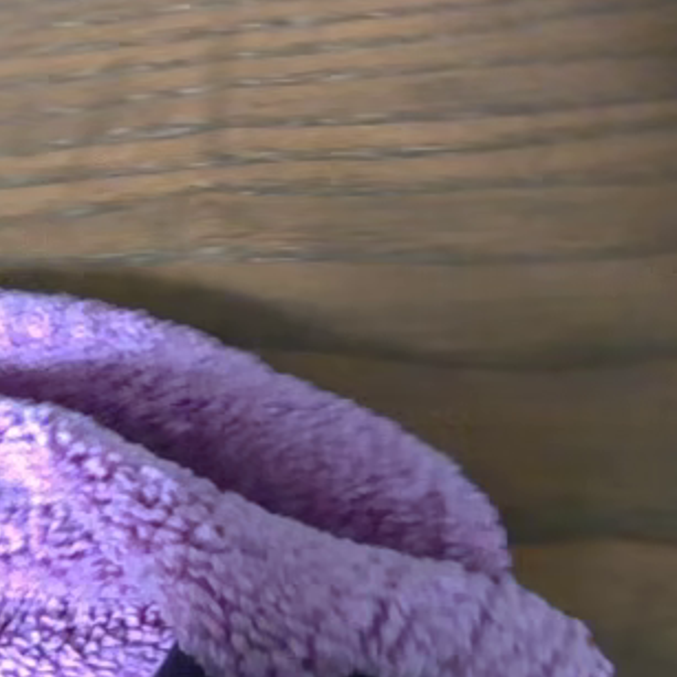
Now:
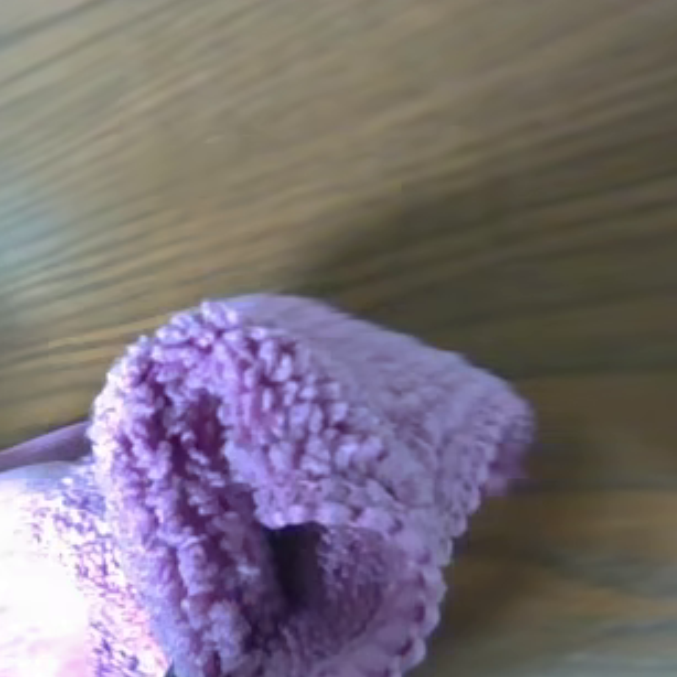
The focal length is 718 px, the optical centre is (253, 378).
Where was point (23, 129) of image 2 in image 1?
out of view
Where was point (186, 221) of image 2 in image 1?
out of view
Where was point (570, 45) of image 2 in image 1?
out of view
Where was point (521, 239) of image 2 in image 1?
[237, 166]
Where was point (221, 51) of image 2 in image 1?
out of view
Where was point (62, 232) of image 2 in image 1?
out of view
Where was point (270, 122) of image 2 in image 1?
out of view
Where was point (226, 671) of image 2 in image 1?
on the gripper
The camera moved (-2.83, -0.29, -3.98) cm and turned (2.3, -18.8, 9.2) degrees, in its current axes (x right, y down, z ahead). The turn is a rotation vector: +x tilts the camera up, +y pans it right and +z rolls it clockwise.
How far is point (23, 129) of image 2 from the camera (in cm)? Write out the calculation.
Same point in image 1: out of view, so can't triangulate
Depth: about 26.7 cm
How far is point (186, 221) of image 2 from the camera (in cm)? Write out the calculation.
Same point in image 1: out of view, so can't triangulate
Depth: about 21.7 cm
